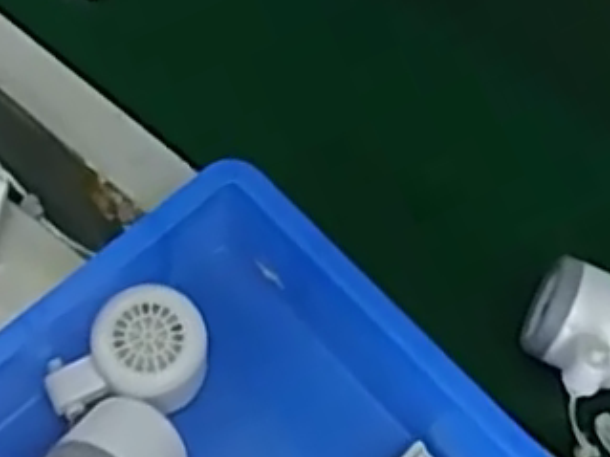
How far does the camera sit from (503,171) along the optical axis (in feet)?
2.073

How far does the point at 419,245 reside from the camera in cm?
64.5

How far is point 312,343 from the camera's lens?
0.594 m

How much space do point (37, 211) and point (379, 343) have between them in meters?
0.212

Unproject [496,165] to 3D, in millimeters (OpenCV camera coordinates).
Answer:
(109, -37, 634)

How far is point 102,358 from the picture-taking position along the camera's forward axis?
534mm

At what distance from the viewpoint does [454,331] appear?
64.0 cm

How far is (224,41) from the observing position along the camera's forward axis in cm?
78.5

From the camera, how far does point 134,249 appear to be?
0.535 metres

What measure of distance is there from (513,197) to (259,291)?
0.157m

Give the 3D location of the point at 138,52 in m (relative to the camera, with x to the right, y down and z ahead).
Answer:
(-0.116, -0.122, 0.737)

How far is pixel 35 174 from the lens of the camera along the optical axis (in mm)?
650

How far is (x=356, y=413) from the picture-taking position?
58.2 cm

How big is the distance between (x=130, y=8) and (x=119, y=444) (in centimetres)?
34.3

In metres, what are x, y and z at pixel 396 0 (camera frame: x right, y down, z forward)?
(0.066, -0.167, 0.791)

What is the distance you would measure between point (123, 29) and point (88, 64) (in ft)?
0.117

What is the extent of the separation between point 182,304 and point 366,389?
0.361 ft
